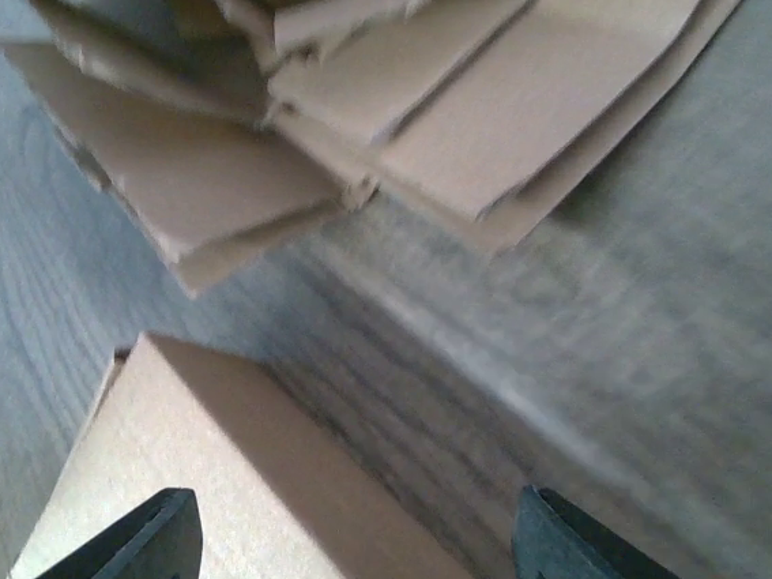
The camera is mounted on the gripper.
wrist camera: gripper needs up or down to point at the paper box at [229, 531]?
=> Down.
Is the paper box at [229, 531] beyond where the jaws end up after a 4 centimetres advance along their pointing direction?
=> No.
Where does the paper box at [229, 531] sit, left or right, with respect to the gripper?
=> Left.
